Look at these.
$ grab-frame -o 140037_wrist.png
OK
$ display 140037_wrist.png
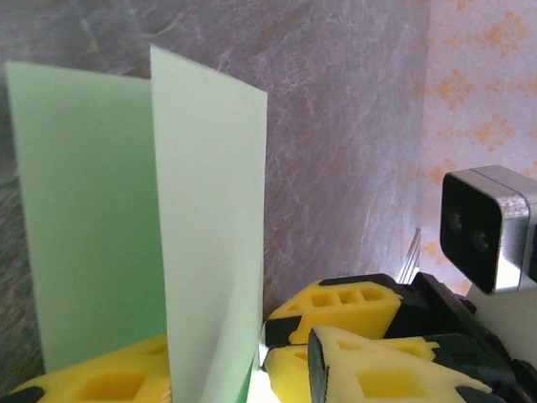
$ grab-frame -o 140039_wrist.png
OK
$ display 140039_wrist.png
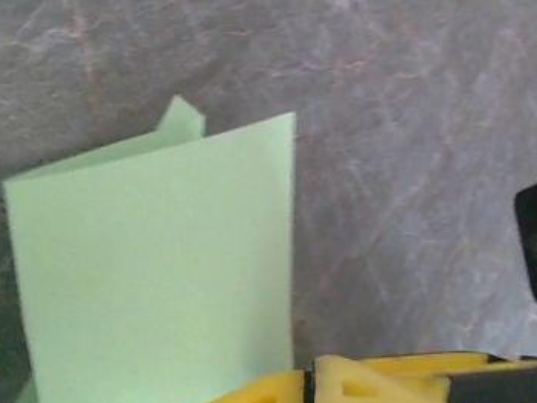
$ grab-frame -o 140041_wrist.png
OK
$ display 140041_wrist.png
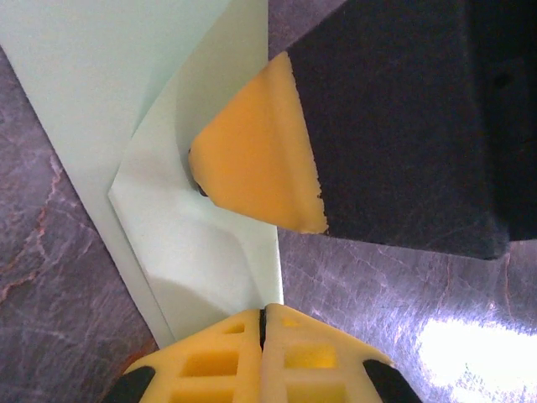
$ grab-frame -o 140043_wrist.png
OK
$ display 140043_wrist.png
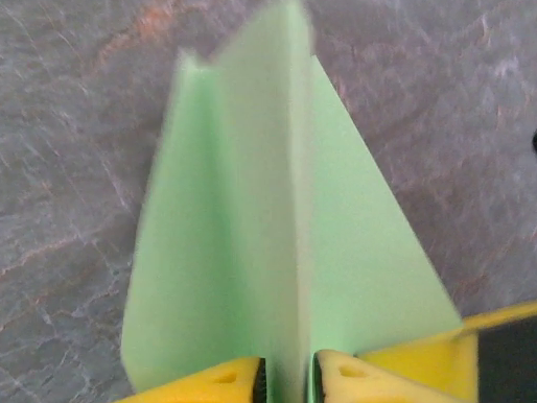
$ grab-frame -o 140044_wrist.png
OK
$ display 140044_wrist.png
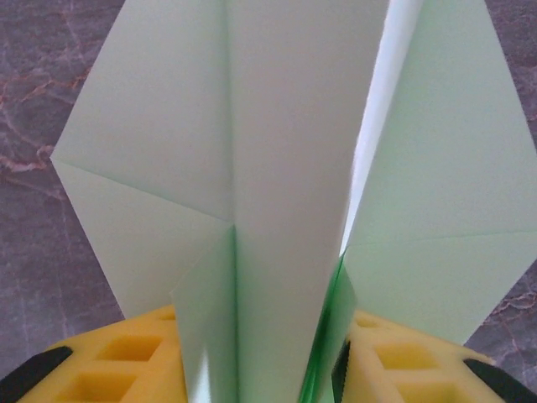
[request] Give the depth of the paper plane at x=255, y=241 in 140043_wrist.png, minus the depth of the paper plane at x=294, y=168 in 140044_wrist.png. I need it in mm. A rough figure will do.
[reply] 51 mm.
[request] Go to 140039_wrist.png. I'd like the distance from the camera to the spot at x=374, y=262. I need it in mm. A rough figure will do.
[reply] ~243 mm.
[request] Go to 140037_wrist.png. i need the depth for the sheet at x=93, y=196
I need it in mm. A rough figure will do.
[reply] ~86 mm.
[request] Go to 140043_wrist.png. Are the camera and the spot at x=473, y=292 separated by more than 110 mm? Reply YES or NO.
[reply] YES.
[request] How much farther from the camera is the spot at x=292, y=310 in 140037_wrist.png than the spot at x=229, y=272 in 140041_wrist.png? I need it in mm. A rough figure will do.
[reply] 76 mm.
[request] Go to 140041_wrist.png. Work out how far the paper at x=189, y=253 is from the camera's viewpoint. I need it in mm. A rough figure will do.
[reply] ~87 mm.
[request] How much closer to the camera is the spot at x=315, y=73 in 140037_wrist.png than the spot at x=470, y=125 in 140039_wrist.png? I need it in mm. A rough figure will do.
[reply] 123 mm.
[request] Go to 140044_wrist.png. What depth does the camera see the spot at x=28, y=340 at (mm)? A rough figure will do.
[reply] ~89 mm.
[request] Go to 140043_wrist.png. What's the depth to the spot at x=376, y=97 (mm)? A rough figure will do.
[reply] ~199 mm.
